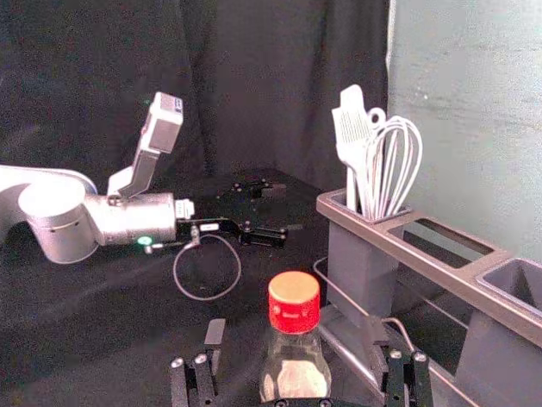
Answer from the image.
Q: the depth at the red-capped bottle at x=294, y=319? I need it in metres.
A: 0.183 metres
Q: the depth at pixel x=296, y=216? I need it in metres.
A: 0.653 metres
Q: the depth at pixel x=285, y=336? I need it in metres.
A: 0.191 metres
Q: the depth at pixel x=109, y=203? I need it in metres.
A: 0.361 metres
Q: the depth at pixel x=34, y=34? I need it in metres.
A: 0.618 metres
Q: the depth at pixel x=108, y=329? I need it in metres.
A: 0.397 metres
